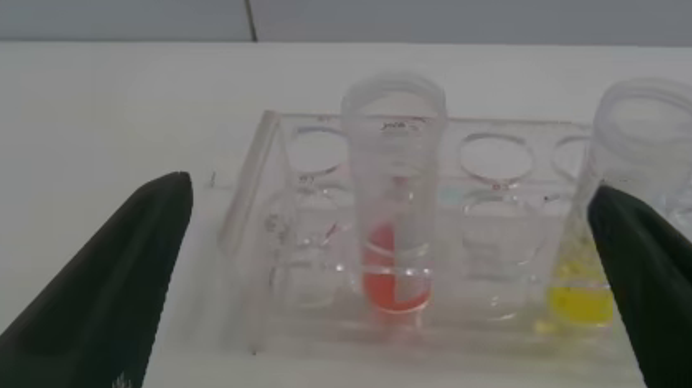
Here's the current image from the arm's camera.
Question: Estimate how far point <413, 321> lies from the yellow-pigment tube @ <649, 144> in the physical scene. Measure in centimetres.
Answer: 12.8

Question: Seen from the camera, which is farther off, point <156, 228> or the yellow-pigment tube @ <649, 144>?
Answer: yellow-pigment tube @ <649, 144>

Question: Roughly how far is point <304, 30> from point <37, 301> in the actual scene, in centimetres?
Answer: 35.1

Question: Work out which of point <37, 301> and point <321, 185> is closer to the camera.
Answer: point <37, 301>

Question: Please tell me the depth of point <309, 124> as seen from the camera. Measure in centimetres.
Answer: 34.9

